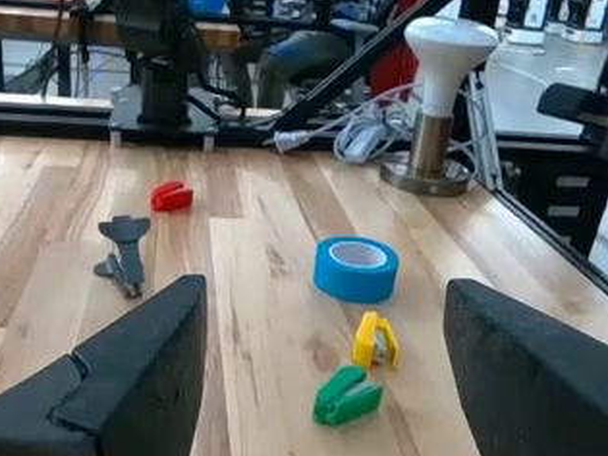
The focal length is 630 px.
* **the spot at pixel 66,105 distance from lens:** 759 millimeters
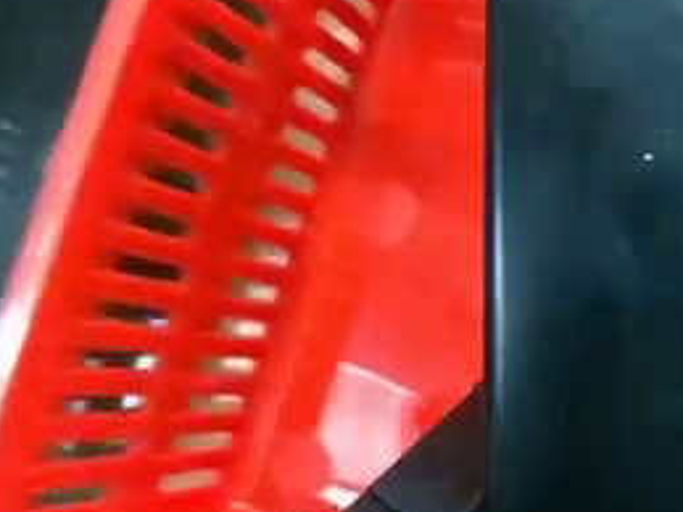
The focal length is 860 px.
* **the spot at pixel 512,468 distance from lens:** 65 millimeters
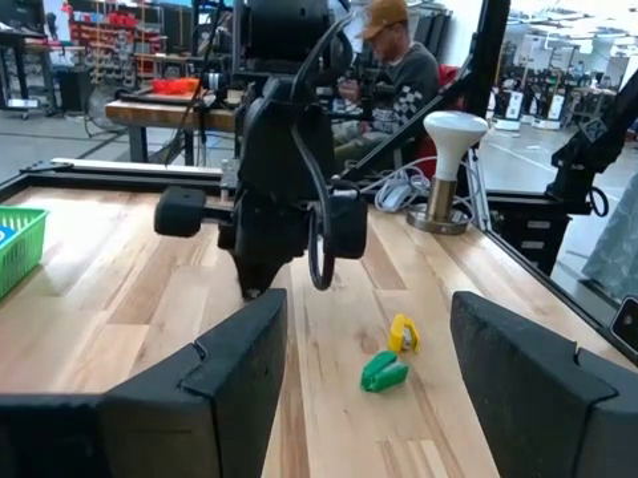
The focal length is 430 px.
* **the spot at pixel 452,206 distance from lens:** 723 millimeters
